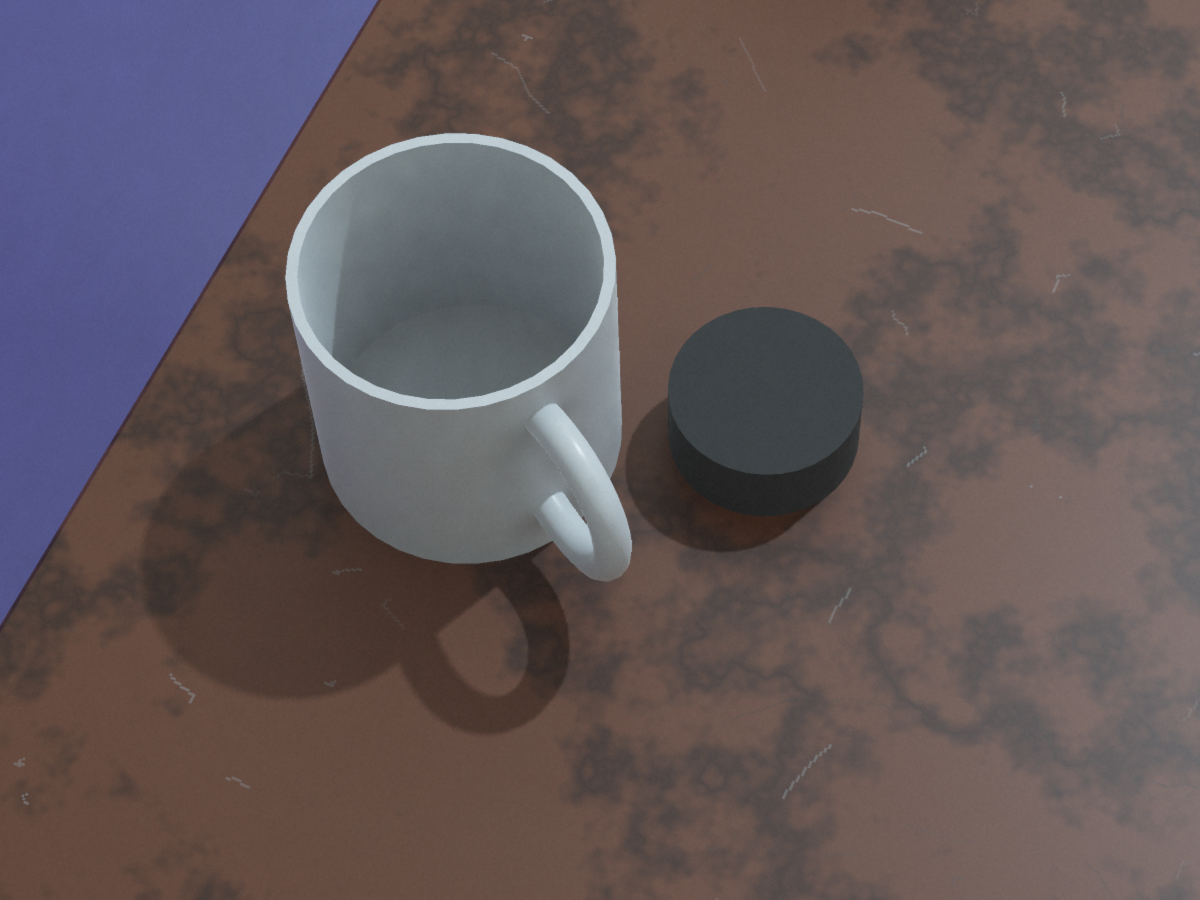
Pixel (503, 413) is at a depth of 0.721 meters.
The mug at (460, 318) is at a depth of 0.822 meters.
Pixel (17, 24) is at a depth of 1.155 meters.
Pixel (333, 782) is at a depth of 0.756 meters.
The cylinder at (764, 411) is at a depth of 0.781 meters.
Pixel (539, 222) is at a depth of 0.777 meters.
